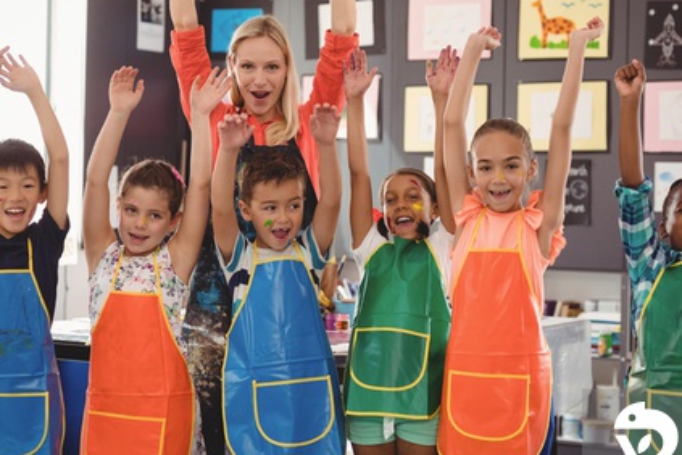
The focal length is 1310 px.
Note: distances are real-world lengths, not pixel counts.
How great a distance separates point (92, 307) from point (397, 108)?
3.53 meters

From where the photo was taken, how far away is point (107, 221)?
2.94m

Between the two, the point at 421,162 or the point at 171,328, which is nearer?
the point at 171,328

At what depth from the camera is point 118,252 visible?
2952 millimetres

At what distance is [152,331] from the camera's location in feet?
9.45

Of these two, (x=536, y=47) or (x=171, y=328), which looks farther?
(x=536, y=47)

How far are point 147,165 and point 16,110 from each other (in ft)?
11.8

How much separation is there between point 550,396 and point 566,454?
3115 millimetres

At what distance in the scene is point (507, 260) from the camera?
2.87m

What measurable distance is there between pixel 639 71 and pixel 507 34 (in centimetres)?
315

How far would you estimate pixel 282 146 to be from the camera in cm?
295

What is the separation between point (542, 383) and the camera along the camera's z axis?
2841mm

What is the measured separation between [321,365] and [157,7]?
420 cm

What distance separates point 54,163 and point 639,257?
1.34 metres

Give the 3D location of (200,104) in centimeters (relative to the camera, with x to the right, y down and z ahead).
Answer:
(-30, -27, 283)

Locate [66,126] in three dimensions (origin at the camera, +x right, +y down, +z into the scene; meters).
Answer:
(-1.33, -0.49, 6.34)

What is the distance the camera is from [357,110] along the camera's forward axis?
9.72 ft

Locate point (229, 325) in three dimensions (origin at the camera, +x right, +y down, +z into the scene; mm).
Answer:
(-250, 219, 2950)

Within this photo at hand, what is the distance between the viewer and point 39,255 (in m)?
3.00

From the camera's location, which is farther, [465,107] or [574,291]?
[574,291]

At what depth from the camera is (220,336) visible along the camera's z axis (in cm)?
294
